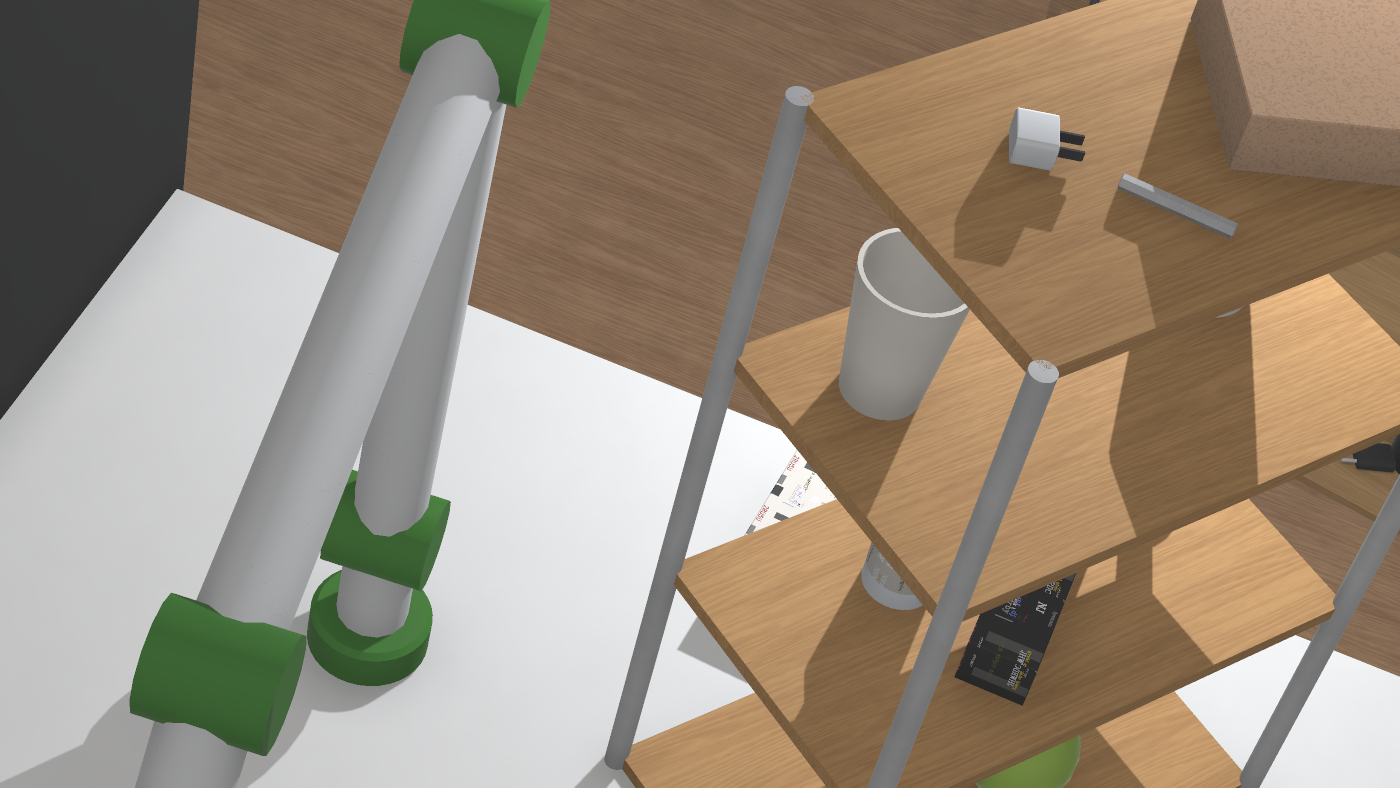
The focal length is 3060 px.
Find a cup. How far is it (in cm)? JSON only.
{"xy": [896, 328], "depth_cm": 167.1}
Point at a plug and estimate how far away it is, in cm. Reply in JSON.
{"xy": [1040, 140], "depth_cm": 159.4}
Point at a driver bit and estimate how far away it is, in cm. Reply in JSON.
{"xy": [1177, 206], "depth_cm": 159.6}
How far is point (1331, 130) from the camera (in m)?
1.616
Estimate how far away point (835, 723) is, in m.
1.831
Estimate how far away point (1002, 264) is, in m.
1.551
